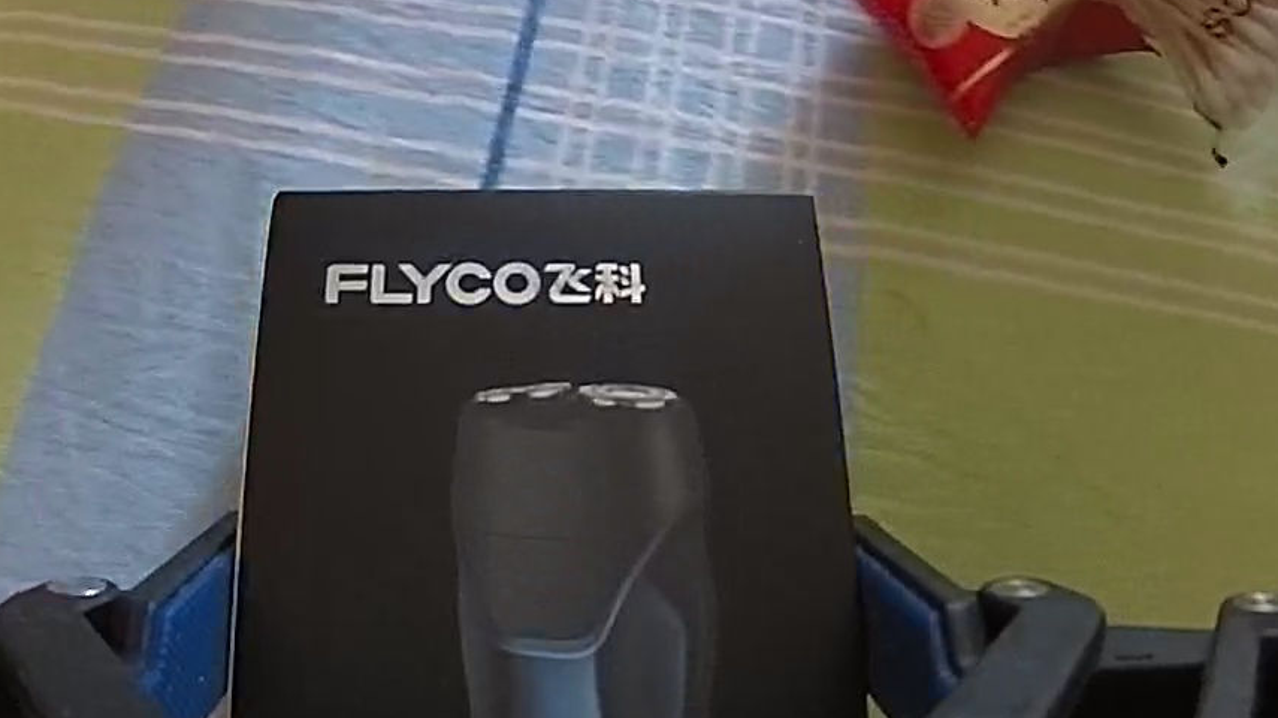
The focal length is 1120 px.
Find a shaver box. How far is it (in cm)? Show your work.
Position in the image: (549, 509)
Edge pixels: (239, 520), (848, 513)
Apparent size = √((848 - 239)² + (520 - 513)²) = 609 px
Physical size ≈ 6.9 cm
Depth = focal length · physical size / apparent size = 1120 · 6.9 / 609 = 12.7 cm
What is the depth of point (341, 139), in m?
0.216
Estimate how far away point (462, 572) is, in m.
0.117
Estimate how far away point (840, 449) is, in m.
0.124
